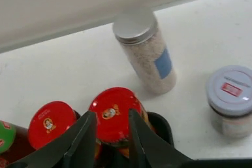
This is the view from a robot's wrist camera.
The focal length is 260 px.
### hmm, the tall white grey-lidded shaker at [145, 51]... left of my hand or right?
right

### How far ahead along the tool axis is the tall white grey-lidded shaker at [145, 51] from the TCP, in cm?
17 centimetres

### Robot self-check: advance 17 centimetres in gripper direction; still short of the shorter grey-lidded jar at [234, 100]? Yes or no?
no

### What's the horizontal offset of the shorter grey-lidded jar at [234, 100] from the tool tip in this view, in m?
0.14 metres right

